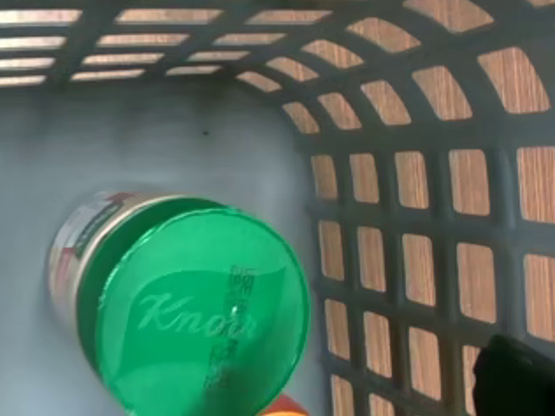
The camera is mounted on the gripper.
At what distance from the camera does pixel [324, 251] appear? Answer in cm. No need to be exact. about 26 centimetres
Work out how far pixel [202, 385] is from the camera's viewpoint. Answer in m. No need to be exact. about 0.16 metres
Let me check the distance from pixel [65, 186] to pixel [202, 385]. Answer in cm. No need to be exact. about 11 centimetres
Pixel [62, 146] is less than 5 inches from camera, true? no
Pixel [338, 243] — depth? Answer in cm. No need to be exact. about 25 centimetres
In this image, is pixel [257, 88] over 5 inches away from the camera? yes
